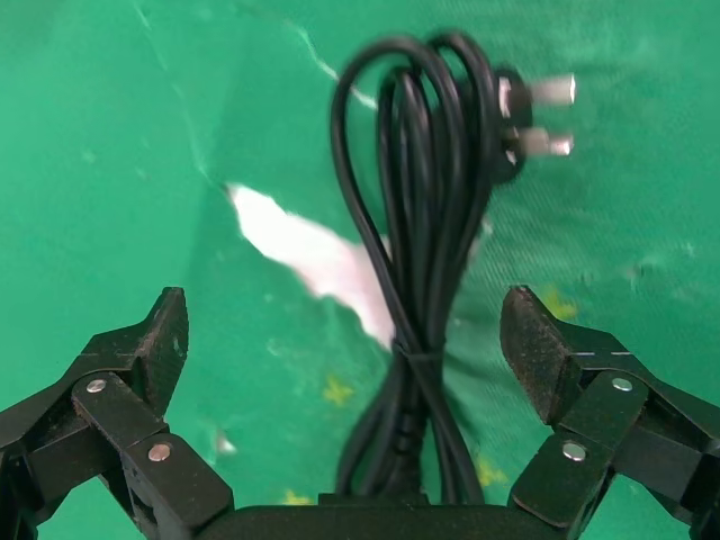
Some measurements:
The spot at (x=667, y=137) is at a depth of 16.5 cm.
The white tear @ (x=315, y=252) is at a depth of 20.5 cm.
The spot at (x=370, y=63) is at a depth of 17.7 cm.
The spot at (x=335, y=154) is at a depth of 18.3 cm.
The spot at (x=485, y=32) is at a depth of 17.4 cm.
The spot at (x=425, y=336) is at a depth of 17.7 cm.
